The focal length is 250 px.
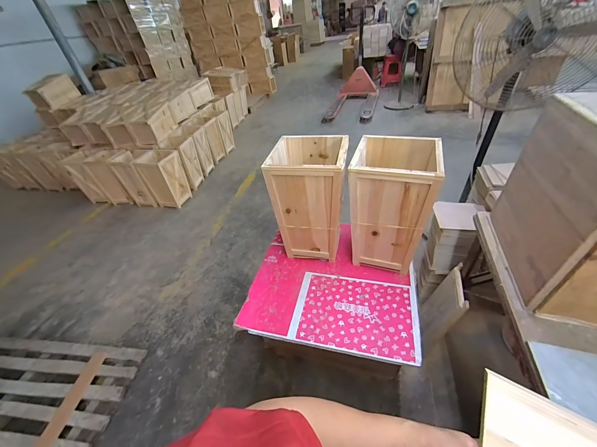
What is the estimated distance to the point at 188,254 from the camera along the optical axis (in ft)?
5.729

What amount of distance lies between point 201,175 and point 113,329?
1.494m

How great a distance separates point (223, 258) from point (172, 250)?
39.4cm

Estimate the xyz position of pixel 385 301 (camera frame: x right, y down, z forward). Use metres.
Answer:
(0.308, 0.275, 0.895)

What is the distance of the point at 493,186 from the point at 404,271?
53.0 centimetres

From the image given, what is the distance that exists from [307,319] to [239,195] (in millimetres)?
1607

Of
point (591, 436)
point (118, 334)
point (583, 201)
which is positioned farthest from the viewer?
point (118, 334)

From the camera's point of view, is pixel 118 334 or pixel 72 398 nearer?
pixel 72 398

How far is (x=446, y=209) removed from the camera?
1.028 meters

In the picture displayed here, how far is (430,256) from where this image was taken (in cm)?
115.7

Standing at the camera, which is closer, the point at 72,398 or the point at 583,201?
the point at 583,201

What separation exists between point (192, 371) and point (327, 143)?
3.788 ft

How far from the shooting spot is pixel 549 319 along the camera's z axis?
544 millimetres

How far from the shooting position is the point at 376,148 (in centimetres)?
90.7

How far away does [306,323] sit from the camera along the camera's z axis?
2.842ft

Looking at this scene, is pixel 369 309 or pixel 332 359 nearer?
pixel 369 309

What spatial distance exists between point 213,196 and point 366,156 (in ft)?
5.603

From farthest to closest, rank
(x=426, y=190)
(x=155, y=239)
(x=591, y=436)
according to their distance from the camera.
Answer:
(x=155, y=239), (x=426, y=190), (x=591, y=436)

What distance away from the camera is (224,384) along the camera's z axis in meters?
1.097

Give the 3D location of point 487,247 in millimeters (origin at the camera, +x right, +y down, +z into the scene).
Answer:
(543, 69, 732)

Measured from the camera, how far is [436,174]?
67.3cm

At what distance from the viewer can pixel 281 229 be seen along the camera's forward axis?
990mm

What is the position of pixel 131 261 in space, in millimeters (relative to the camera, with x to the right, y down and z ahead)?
(-1104, 252, 1685)
